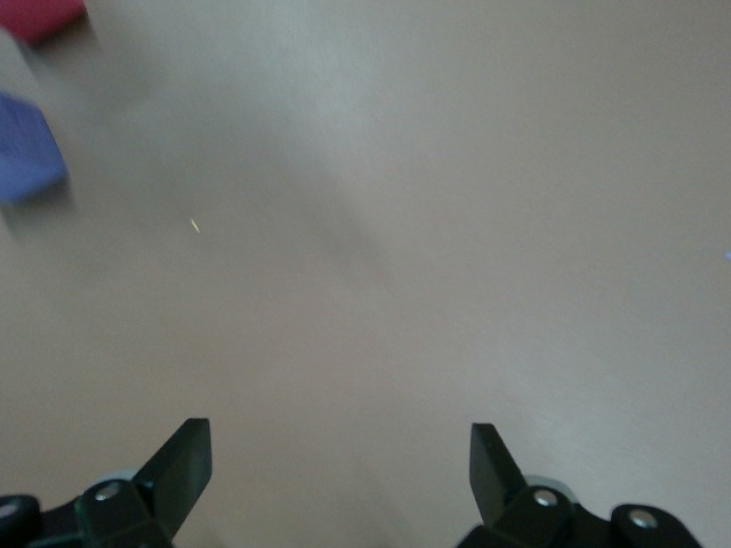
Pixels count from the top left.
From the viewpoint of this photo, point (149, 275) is 352 millimeters away.
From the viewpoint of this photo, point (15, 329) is 363 millimeters away.
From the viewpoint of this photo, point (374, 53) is 331 millimeters away.
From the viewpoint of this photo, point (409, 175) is 333 millimeters away.
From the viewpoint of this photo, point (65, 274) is 358 millimeters away.
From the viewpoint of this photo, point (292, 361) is 345 millimeters away.
